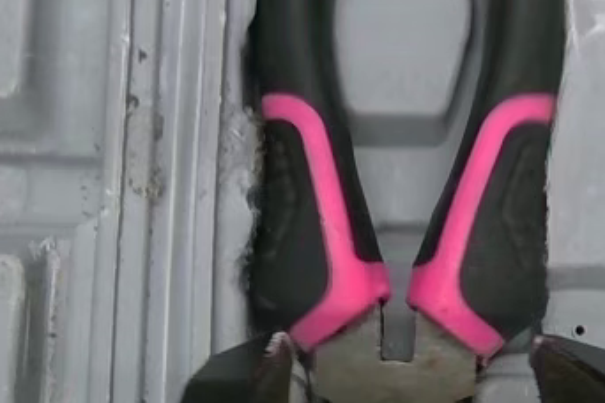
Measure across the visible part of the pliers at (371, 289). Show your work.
True size ~ 4.9 cm
Edges: (250, 289), (545, 291)
Size in pixels = sqrt((545 - 250)**2 + (291 - 289)**2) = 295 px
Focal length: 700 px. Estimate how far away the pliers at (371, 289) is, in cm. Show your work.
Depth = focal length * true size / size in pixels = 700 * 4.9 / 295 = 11.6 cm
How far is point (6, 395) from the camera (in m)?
0.111
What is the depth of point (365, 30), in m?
0.129
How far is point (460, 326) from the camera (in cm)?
11.3
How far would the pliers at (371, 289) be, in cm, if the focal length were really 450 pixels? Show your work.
Depth = focal length * true size / size in pixels = 450 * 4.9 / 295 = 7.5 cm
